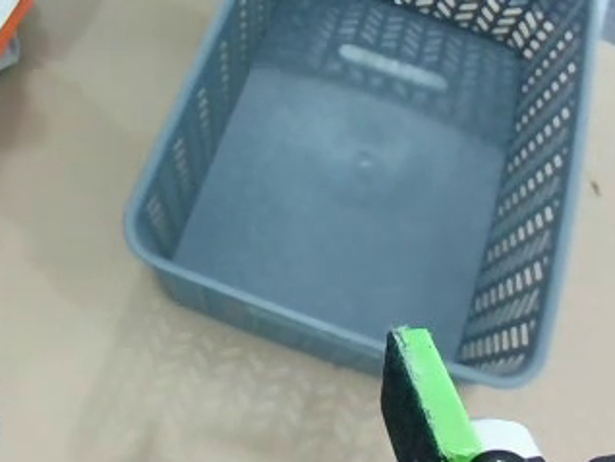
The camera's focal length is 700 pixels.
- I need to know: is pixel 240,267 over 30 in from the camera? Answer yes or no.
- No.
- How much more distant from the viewpoint is pixel 20,261 than pixel 459,455?
- Roughly 13.5 in.
- Find the depth of pixel 298,22.
- Roughly 20.8 in.
- What is the direct line distance between pixel 87,375 and pixel 20,261?
- Roughly 3.6 in.
- Work out how far pixel 320,399 is from the camera's viewpoint.
- Roughly 17.6 in.
- Is pixel 87,375 less than 8 in away from where the picture was taken? Answer yes or no.
- No.
- What's the depth of pixel 436,128 in this frame?
- Roughly 20.2 in.
